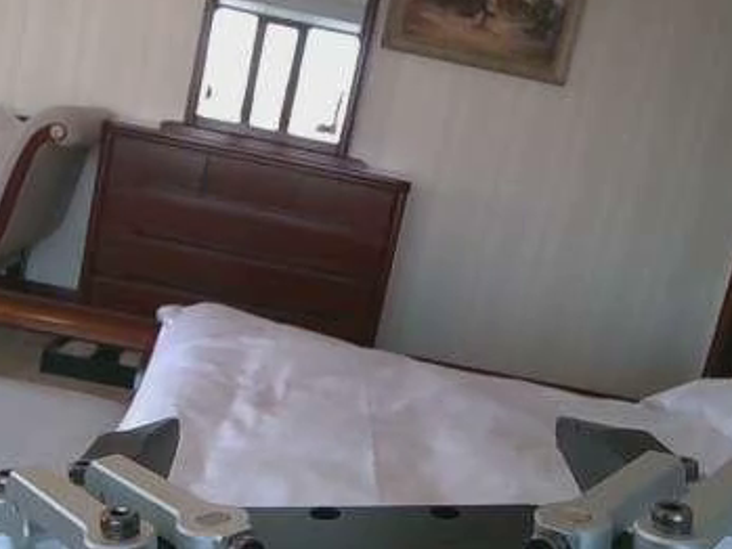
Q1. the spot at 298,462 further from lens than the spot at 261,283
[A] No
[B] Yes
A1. [A]

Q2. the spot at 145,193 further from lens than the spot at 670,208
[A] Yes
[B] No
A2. [B]

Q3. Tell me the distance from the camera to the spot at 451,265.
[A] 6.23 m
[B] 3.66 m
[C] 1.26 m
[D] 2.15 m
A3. [B]

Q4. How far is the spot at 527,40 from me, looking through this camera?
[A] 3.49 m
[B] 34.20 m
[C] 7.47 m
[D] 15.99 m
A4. [A]

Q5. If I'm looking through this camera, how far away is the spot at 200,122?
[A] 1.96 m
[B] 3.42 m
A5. [B]

